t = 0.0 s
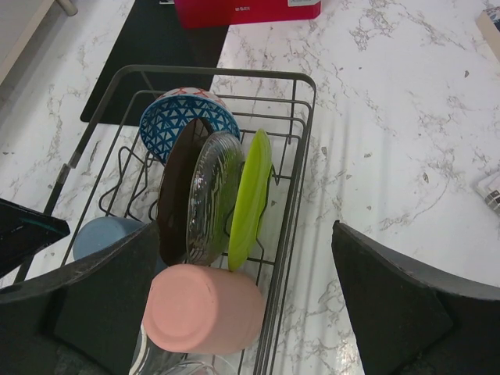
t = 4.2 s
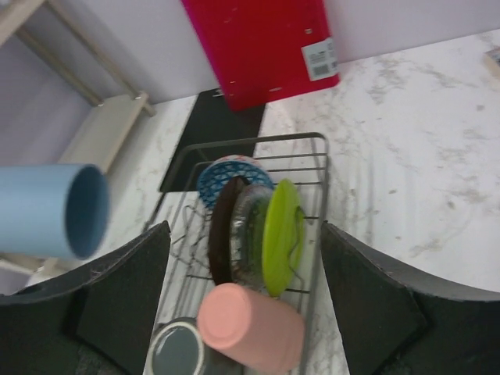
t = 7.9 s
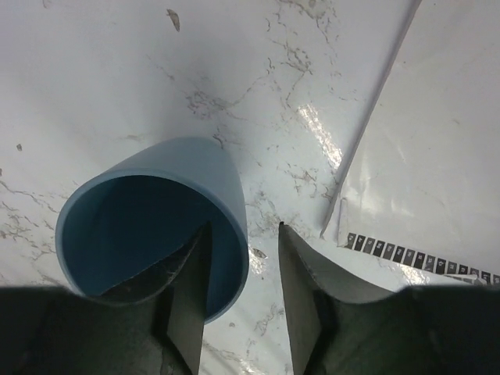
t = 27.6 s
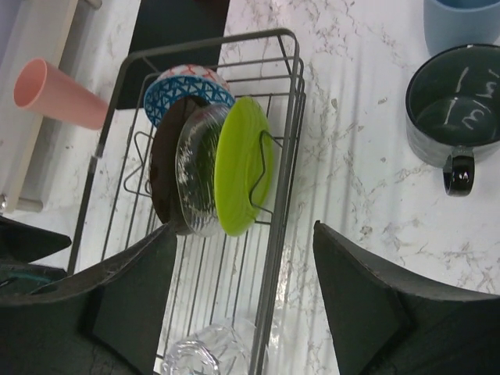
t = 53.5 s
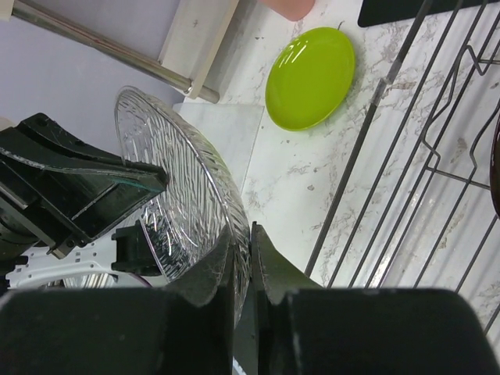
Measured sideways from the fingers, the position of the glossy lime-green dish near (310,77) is 95 millimetres right.
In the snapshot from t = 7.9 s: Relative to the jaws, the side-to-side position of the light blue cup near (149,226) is 59 millimetres left.
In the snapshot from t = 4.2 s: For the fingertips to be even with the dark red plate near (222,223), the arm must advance 120 millimetres.
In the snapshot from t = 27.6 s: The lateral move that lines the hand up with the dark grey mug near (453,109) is 219 millimetres right.
